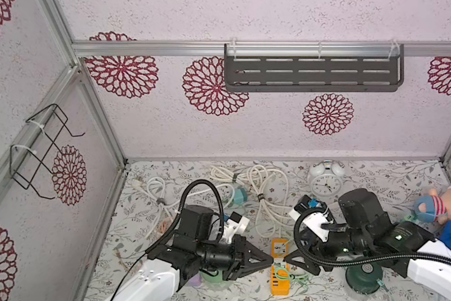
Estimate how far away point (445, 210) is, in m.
1.02
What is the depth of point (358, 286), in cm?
84.9
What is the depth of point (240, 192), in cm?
111.0
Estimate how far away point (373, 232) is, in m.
0.59
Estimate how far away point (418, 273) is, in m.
0.53
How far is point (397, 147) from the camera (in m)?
1.25
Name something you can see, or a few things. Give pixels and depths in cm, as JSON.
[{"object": "black wire rack", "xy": [35, 163], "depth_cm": 77.5}, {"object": "white twin-bell alarm clock", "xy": [325, 181], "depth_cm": 107.6}]
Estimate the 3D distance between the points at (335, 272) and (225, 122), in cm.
60.4
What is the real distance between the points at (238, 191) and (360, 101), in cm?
49.0
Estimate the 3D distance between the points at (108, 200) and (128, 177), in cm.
10.6
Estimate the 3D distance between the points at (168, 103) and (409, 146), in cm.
85.2
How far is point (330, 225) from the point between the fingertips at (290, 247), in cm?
13.0
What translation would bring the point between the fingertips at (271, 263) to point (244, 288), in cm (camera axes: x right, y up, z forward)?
-7.3, -10.1, 16.2
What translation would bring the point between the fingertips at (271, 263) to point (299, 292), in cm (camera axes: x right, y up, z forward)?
7.4, -11.1, 15.5
